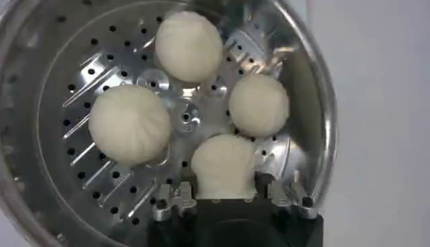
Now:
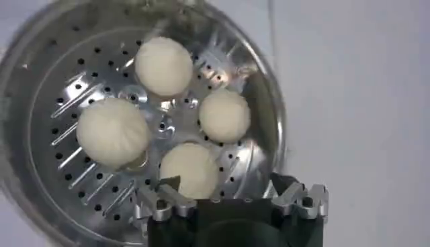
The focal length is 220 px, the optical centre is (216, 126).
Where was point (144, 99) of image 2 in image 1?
[166, 85]
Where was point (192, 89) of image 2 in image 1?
[221, 74]
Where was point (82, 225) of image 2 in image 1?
[97, 230]
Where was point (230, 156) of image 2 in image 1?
[264, 152]
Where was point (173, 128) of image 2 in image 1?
[198, 120]
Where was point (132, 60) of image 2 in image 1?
[151, 39]
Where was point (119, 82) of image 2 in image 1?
[137, 66]
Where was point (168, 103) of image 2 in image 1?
[193, 90]
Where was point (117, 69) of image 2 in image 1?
[134, 50]
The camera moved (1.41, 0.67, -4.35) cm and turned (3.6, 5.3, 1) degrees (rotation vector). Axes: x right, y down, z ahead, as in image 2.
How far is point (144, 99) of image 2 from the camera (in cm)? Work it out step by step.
Match in image 1: (166, 85)
Lens distortion: small
Corrected for the turn = (166, 85) rotated by (-3.6, -5.3, -1) degrees = (144, 99)
Parallax in x = 144 - 144 = 0 px, too small to triangulate
Depth by eye ~ 29.0 cm
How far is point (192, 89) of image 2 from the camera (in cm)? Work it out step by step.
Match in image 1: (221, 74)
Lens distortion: small
Corrected for the turn = (221, 74) rotated by (-3.6, -5.3, -1) degrees = (200, 88)
Parallax in x = 200 - 192 = 8 px, too small to triangulate
Depth by eye ~ 32.0 cm
